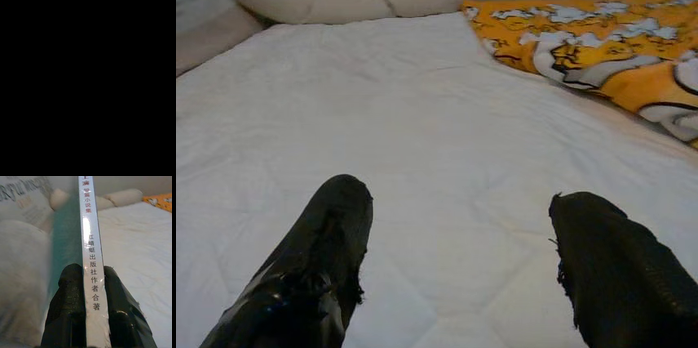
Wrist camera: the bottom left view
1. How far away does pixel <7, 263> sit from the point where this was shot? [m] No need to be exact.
0.30 m
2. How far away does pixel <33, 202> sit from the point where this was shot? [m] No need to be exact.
0.84 m
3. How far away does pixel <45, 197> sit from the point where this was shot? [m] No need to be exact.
1.04 m
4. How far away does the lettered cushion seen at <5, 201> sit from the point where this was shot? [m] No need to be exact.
0.58 m
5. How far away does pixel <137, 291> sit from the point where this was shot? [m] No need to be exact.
0.39 m
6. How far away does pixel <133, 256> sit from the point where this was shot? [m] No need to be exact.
0.54 m
